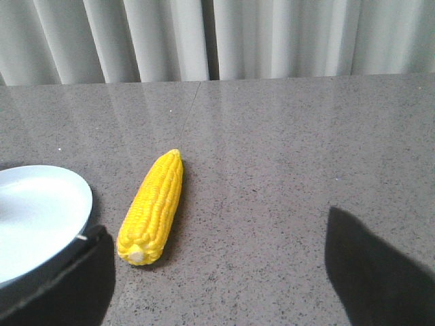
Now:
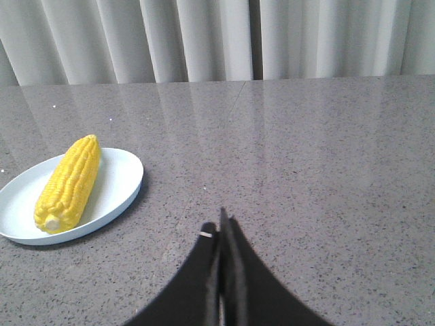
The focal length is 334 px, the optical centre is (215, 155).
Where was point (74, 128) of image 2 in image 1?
[14, 141]
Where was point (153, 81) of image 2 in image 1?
[102, 82]
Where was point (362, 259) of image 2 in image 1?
[322, 289]
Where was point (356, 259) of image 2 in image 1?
[316, 290]
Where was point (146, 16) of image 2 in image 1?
[89, 13]
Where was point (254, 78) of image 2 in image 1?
[210, 78]
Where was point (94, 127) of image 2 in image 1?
[37, 140]
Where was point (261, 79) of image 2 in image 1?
[217, 79]
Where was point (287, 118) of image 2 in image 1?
[244, 126]
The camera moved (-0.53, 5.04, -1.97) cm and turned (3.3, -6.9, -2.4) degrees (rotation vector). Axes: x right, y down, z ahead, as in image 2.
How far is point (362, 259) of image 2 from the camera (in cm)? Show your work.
Match in image 1: (322, 289)
Lens distortion: small
Corrected for the turn = (322, 289) rotated by (-3.3, 6.9, 2.4) degrees = (365, 325)
Parallax in y = 325 - 259 = 66 px
Pixels from centre = 325 - 155 = 170 px
Depth = (focal length * move down - pixels from centre * move ahead) / parallax = (334 * 5.04 - 170 * (-1.97)) / 66 = (1683.36 - (-334.9)) / 66 = 2018.26 / 66 = 30.6 cm
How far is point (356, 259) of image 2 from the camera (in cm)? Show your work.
Match in image 1: (316, 290)
Lens distortion: small
Corrected for the turn = (316, 290) rotated by (-3.3, 6.9, 2.4) degrees = (358, 325)
Parallax in y = 325 - 259 = 66 px
Pixels from centre = 325 - 155 = 170 px
Depth = (focal length * move down - pixels from centre * move ahead) / parallax = (334 * 5.04 - 170 * (-1.97)) / 66 = (1683.36 - (-334.9)) / 66 = 2018.26 / 66 = 30.6 cm
